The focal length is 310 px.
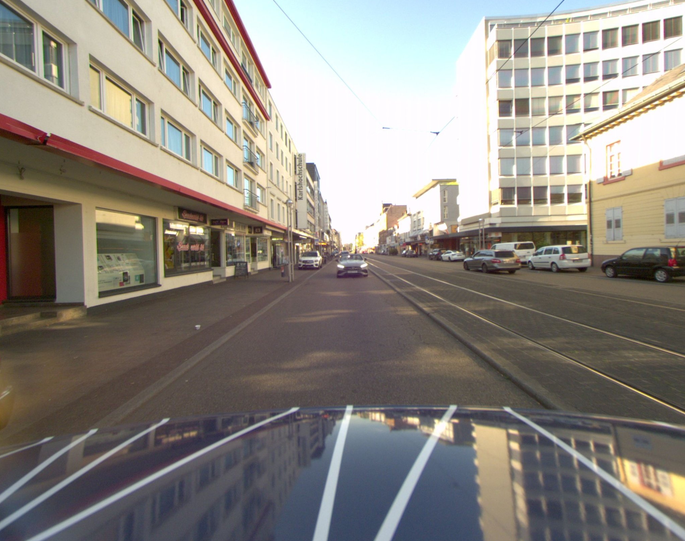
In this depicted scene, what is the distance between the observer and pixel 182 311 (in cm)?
893

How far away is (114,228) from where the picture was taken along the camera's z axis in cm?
1074

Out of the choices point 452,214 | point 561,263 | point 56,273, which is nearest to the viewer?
point 56,273

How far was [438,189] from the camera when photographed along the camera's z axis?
175ft

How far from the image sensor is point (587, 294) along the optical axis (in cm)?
982

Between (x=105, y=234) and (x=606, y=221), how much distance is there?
26.3m

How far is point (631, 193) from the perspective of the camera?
17002 millimetres

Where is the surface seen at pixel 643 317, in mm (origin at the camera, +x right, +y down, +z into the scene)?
(6596, 1020, 6615)

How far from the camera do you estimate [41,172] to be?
20.3 ft

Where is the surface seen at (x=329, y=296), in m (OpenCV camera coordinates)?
(-0.50, 0.95, 11.64)

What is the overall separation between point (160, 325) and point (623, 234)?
77.6 feet

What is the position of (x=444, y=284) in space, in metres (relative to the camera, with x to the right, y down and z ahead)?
(4.49, 0.58, 13.44)

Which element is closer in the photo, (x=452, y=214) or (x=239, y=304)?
(x=239, y=304)

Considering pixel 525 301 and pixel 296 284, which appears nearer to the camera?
pixel 525 301

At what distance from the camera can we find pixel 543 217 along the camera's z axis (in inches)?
1271

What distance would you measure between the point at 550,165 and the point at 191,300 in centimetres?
3670

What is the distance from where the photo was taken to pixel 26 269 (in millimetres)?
8334

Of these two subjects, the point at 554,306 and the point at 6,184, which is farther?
the point at 554,306

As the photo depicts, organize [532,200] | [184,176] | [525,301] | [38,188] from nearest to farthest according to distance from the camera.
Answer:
[38,188], [525,301], [184,176], [532,200]

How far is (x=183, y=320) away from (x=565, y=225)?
3747 cm

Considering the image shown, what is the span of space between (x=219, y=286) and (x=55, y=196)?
8373 millimetres

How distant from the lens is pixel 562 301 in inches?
342

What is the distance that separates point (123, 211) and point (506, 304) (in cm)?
1135
